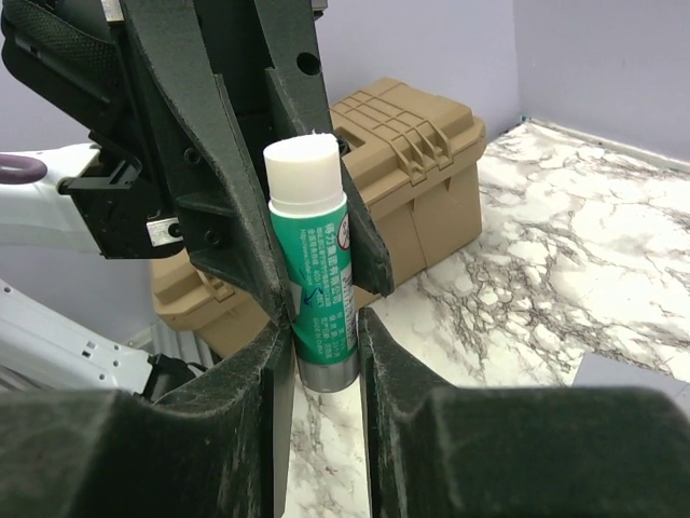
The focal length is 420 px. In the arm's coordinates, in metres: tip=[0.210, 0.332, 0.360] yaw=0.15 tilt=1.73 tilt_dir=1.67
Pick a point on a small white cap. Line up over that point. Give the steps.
Small white cap: at (303, 164)
Spot straight below the gripper: (331, 317)
Gap right in the image ≈ 0.017 m (measured in the arm's xy plane; from this camera angle, the point appears left of the landing spot)
Gap up in the image ≈ -0.017 m (measured in the arm's xy plane; from this camera angle, the point appears above the landing spot)
Image right, in the arm's axes = (cos(yaw), sin(yaw)) = (cos(0.15), sin(0.15)) = (0.989, 0.149)
Image up, in the arm's axes = (-sin(yaw), cos(yaw)) = (-0.149, 0.989)
Move = gap right * image right + gap up * image up = 0.017 * (0.989, 0.149) + (-0.017) * (-0.149, 0.989) = (0.019, -0.014) m
Target = tip + move = (0.210, 0.332) + (0.019, -0.014) = (0.229, 0.318) m
Length of the move = sqrt(0.019^2 + (-0.014)^2) = 0.024 m
Lined up before the move (within 0.02 m)? 0.024 >= 0.02, so no
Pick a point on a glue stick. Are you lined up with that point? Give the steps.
Glue stick: at (307, 205)
Spot straight below the gripper: (331, 317)
Gap right in the image ≈ 0.015 m (measured in the arm's xy plane; from this camera angle, the point appears left of the landing spot)
Gap up in the image ≈ -0.017 m (measured in the arm's xy plane; from this camera angle, the point appears above the landing spot)
Image right, in the arm's axes = (cos(yaw), sin(yaw)) = (cos(0.15), sin(0.15)) = (0.989, 0.149)
Image up, in the arm's axes = (-sin(yaw), cos(yaw)) = (-0.149, 0.989)
Move = gap right * image right + gap up * image up = 0.015 * (0.989, 0.149) + (-0.017) * (-0.149, 0.989) = (0.017, -0.015) m
Target = tip + move = (0.210, 0.332) + (0.017, -0.015) = (0.227, 0.317) m
Length of the move = sqrt(0.017^2 + (-0.015)^2) = 0.023 m
Lined up (within 0.02 m)? 0.023 >= 0.02, so no
